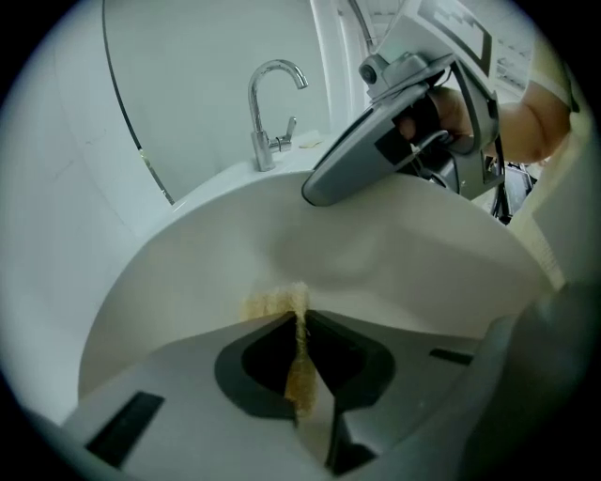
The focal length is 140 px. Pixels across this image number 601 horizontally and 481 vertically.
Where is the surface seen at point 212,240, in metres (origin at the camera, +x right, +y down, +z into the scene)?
(-0.078, -0.001, 0.116)

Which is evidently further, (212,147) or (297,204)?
(212,147)

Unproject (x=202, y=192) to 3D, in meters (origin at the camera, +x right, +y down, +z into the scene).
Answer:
(-0.212, -0.106, 0.265)

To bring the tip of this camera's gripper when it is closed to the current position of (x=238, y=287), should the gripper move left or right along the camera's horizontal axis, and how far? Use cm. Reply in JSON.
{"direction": "left", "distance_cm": 6.8}

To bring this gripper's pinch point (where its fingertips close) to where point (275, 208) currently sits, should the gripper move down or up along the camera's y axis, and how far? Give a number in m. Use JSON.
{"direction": "up", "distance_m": 0.083}

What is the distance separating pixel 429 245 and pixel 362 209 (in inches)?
2.36

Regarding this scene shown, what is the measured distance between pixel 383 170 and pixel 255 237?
0.379 feet

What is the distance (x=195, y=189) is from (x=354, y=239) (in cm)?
32.0

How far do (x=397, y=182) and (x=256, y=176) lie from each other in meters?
0.350

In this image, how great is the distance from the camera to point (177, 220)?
0.095 m

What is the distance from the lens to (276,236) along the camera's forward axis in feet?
0.437

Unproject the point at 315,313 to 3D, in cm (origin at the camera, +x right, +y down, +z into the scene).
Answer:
(1.1, 5.3, 9.7)

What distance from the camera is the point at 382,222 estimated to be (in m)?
0.106

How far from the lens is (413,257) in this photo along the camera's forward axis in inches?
3.87

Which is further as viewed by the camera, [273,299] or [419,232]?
[273,299]

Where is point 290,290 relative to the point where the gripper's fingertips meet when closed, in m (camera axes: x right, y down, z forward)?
(-0.016, -0.010, 0.008)

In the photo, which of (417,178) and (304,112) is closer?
(417,178)

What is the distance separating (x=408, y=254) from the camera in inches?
3.96

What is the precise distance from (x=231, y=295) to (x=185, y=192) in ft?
1.294

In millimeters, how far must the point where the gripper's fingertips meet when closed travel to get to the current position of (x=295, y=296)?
15

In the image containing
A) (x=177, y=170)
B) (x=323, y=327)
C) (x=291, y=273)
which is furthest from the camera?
(x=177, y=170)

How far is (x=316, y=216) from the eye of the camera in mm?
124

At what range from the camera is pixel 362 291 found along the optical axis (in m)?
0.125

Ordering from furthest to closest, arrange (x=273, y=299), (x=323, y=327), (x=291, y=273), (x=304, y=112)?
(x=304, y=112) > (x=291, y=273) > (x=273, y=299) > (x=323, y=327)

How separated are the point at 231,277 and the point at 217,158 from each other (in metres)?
0.464

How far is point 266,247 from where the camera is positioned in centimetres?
13.5

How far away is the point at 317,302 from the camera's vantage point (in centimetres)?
12.9
